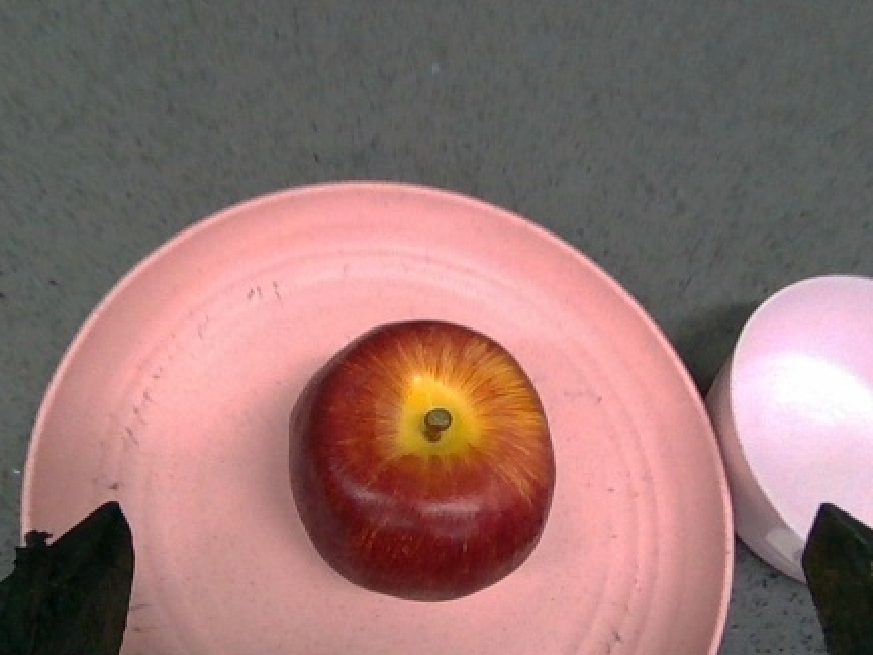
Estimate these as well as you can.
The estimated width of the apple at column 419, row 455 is 2.8 in.
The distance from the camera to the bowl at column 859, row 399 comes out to 12.7 in.
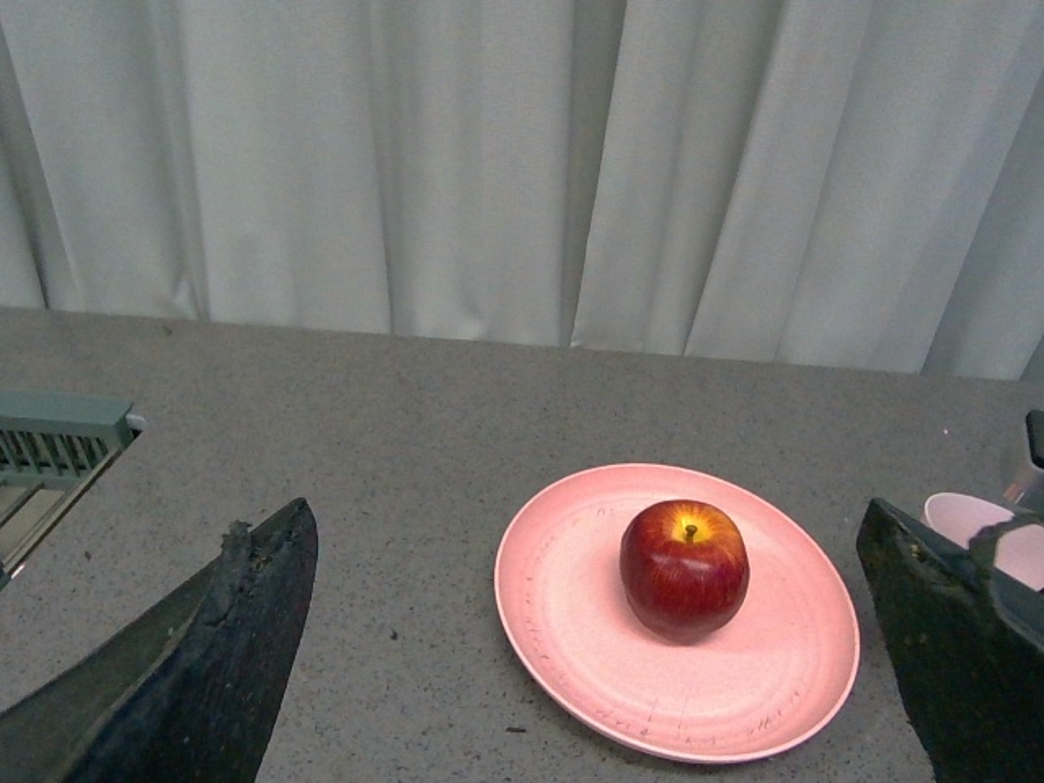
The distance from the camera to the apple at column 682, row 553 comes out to 14.7 in.
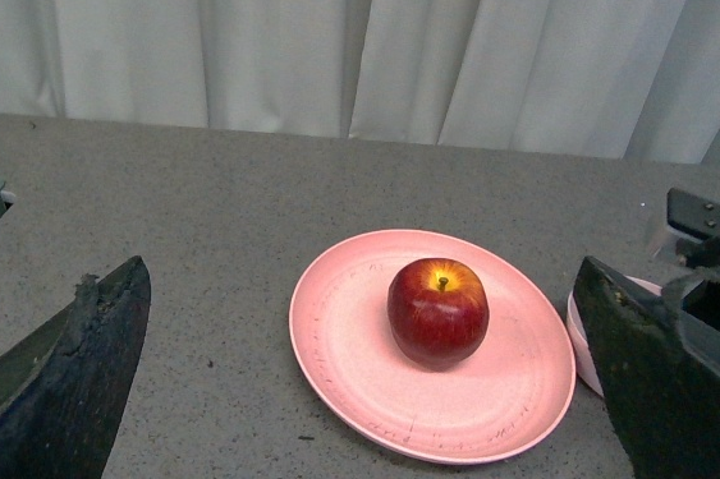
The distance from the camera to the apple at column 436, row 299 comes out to 14.6 in.
